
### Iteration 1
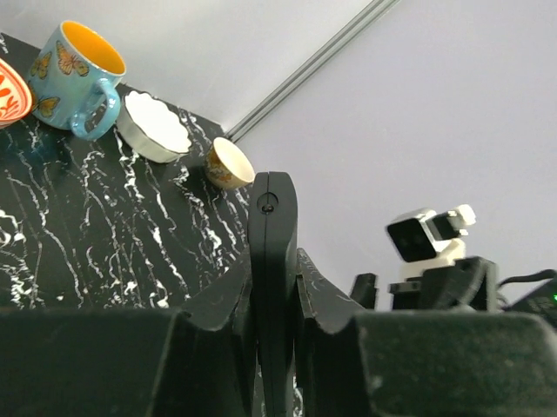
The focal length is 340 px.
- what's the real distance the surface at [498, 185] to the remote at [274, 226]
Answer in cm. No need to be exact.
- 75 cm.
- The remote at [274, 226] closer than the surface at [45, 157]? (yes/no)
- Yes.

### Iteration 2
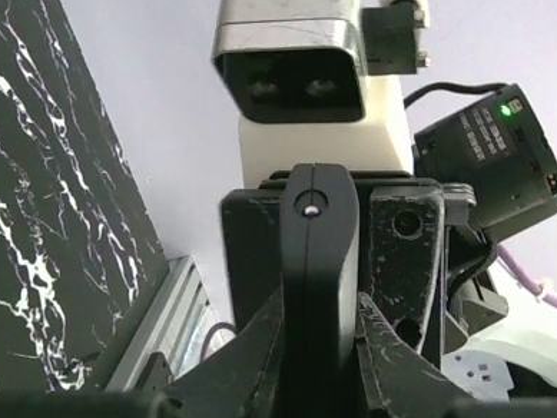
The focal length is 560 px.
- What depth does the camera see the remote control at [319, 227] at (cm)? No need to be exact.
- 9 cm.
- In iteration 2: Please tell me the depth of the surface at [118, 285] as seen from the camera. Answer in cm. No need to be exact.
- 56 cm.
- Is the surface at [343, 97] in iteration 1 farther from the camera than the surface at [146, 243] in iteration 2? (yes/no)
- Yes.
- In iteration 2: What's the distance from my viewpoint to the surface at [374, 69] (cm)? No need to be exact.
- 17 cm.
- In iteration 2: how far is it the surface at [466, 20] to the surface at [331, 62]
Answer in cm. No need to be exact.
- 56 cm.
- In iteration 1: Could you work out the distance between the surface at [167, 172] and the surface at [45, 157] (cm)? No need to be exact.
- 21 cm.
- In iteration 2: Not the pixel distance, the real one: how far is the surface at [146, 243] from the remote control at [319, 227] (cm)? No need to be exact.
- 59 cm.
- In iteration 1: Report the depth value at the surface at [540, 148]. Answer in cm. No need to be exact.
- 65 cm.
